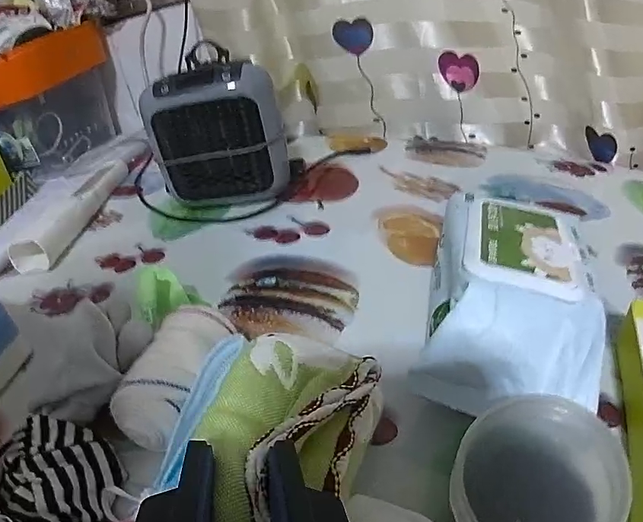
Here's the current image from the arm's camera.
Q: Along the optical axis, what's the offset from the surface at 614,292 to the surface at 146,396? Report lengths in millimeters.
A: Approximately -94 mm.
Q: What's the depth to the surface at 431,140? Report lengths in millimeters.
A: Approximately 535 mm.
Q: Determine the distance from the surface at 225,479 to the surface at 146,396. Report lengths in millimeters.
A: Approximately 109 mm.
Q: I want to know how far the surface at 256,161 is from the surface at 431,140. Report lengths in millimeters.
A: Approximately 237 mm.
